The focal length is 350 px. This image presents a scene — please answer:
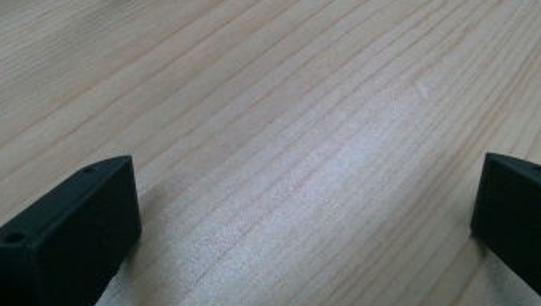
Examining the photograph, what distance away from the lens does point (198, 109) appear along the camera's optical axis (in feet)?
0.389

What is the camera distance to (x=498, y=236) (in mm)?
80

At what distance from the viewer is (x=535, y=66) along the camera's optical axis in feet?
0.411

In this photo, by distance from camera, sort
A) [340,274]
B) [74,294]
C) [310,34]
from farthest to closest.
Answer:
1. [310,34]
2. [340,274]
3. [74,294]

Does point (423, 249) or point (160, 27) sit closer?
point (423, 249)

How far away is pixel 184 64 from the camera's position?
12.8 centimetres

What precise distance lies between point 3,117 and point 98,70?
0.035 meters

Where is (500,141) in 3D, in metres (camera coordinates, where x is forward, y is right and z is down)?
(0.112, 0.074, -0.004)

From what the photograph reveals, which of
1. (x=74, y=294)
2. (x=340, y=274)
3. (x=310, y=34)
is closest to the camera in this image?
(x=74, y=294)

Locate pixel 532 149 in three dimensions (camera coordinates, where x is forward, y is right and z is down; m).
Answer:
(0.110, 0.084, -0.001)

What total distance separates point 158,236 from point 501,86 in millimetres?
125

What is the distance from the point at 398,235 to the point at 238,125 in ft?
0.195

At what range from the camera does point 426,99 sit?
11.9cm

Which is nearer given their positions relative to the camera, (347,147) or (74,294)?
(74,294)

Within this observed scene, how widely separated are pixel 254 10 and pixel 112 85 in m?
0.063

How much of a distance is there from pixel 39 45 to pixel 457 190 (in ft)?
0.521

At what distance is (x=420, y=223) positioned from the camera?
100 millimetres

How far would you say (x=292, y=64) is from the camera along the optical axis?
0.417ft

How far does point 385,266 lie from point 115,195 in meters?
0.071

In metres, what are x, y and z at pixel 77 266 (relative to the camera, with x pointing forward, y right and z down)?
(0.064, -0.036, 0.021)

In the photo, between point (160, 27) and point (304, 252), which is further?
point (160, 27)

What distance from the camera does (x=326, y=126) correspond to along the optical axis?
0.115 metres

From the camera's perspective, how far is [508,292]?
9.2 centimetres
